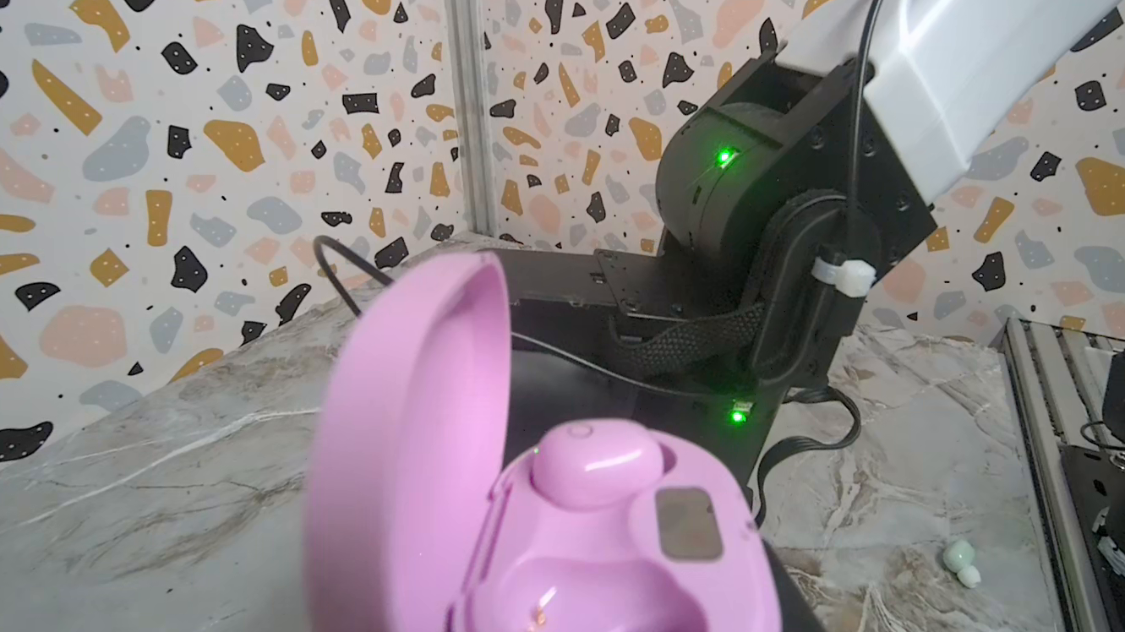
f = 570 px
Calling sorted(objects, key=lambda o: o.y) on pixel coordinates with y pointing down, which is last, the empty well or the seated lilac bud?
the empty well
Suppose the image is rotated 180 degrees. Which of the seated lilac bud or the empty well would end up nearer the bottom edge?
the seated lilac bud
